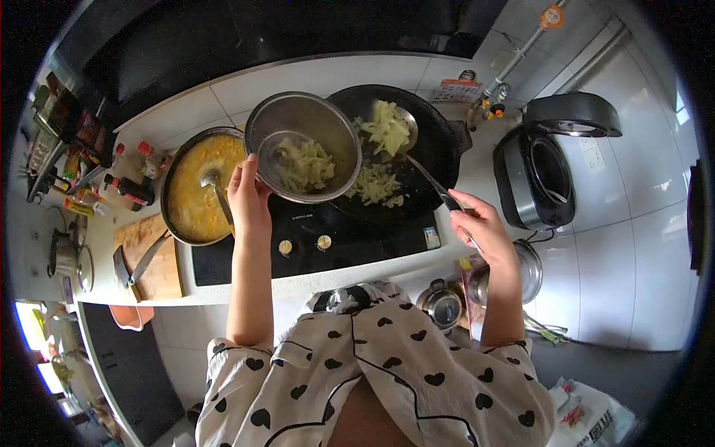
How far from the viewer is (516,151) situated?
535mm

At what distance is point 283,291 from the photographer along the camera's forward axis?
0.595 meters

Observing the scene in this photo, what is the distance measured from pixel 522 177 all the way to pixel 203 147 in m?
0.895

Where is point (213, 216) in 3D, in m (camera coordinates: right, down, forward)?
(-0.333, -0.002, 0.478)

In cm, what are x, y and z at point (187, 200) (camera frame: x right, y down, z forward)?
(-41.9, -4.4, 47.0)

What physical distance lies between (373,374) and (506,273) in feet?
0.738

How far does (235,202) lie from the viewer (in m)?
0.289

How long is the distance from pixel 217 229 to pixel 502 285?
0.580 meters

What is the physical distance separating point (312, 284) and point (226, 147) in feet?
1.417

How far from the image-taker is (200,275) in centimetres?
55.1

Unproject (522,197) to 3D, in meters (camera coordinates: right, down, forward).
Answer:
(0.497, -0.058, 0.533)

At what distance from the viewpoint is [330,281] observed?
60.5 cm

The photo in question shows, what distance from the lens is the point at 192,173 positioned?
0.484 metres

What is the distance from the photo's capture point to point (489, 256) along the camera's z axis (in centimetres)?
28.2

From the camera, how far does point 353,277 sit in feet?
2.032

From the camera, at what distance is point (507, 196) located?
0.622 m
